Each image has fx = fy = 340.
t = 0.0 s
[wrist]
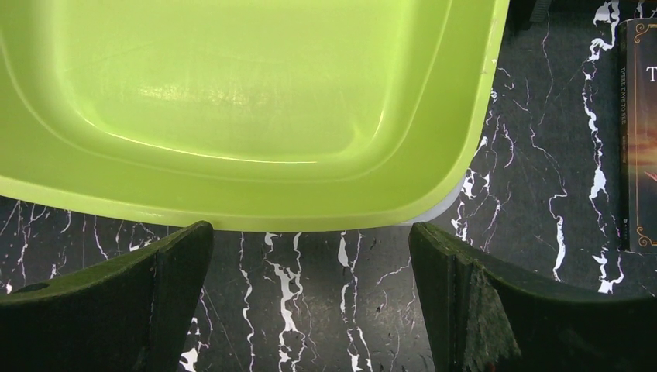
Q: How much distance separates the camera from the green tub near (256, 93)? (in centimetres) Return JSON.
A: {"estimate_cm": 23.2}
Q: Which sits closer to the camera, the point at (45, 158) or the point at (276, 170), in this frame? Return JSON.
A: {"estimate": "point at (45, 158)"}
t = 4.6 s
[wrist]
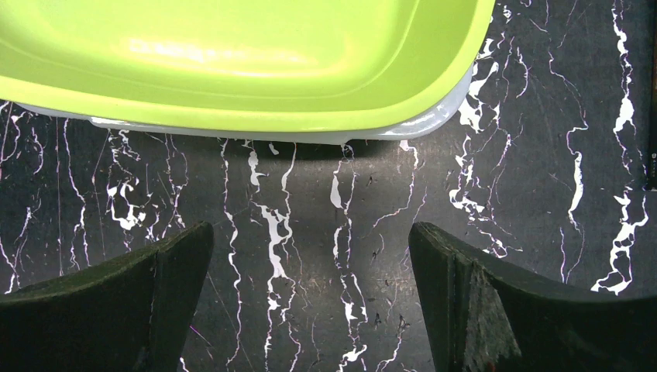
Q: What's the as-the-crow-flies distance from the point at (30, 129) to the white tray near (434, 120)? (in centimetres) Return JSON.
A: {"estimate_cm": 33.7}
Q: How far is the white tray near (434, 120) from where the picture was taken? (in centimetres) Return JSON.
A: {"estimate_cm": 17.2}
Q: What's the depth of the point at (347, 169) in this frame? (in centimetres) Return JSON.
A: {"estimate_cm": 28.1}
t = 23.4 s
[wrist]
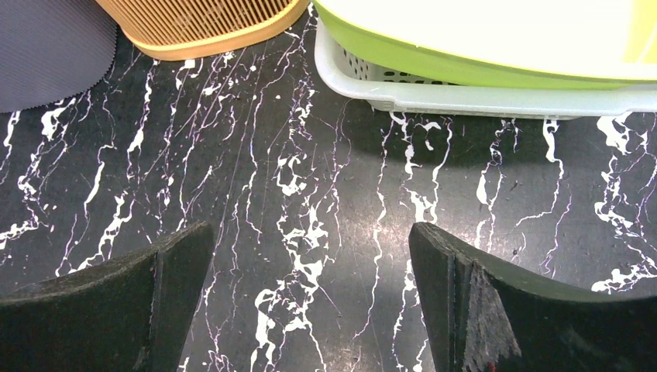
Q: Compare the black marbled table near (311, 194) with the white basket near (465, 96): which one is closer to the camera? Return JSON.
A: {"estimate": "white basket"}
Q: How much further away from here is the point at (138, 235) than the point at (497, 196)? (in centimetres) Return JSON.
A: {"estimate_cm": 4.7}
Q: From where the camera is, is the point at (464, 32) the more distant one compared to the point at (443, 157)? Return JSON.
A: {"estimate": false}
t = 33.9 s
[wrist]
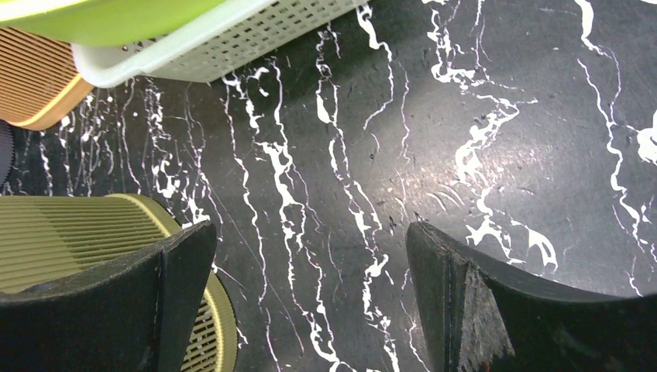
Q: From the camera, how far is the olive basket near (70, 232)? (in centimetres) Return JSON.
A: {"estimate_cm": 25.1}
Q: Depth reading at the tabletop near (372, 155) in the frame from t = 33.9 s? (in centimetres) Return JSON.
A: {"estimate_cm": 27.2}
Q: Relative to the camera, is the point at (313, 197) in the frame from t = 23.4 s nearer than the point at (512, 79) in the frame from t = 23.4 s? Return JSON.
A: {"estimate": false}
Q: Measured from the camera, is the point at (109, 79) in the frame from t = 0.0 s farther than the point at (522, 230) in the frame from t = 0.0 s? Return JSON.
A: {"estimate": false}
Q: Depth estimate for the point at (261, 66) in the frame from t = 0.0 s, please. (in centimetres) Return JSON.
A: {"estimate_cm": 23.1}
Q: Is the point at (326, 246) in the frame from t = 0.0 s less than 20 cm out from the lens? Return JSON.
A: {"estimate": false}
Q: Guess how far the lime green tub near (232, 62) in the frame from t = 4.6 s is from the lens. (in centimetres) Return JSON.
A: {"estimate_cm": 20.6}
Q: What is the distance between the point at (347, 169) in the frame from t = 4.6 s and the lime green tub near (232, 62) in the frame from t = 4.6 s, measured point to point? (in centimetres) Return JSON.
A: {"estimate_cm": 12.3}
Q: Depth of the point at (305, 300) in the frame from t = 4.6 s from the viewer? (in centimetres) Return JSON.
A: {"estimate_cm": 28.7}
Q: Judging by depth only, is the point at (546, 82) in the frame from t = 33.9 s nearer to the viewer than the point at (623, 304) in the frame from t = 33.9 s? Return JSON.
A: {"estimate": false}
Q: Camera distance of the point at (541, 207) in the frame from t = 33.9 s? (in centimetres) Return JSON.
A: {"estimate_cm": 22.6}
